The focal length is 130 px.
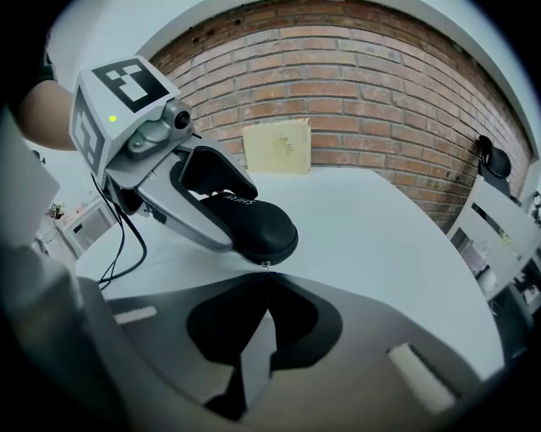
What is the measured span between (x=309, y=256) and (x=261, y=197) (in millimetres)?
183

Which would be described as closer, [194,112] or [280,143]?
[280,143]

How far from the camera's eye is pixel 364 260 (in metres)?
0.129

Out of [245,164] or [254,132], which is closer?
[254,132]

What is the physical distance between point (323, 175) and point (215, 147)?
32.5 centimetres

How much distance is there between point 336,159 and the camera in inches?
16.56

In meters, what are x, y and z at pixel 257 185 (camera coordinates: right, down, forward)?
(-0.035, -0.075, 0.358)

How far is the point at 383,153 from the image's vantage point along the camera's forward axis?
14.07 inches

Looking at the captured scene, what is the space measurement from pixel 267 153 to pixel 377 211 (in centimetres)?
34.8

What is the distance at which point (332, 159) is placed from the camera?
0.424 m

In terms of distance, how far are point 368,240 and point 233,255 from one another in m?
0.189

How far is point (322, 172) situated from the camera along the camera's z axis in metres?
0.394

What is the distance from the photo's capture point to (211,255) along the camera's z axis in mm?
165

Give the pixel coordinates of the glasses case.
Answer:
[254, 227]

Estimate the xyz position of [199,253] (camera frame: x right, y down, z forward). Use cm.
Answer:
(-10.3, 6.2, 16.8)

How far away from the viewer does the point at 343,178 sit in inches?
13.43

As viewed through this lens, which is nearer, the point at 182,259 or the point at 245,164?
the point at 182,259

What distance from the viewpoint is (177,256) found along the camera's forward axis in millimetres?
162
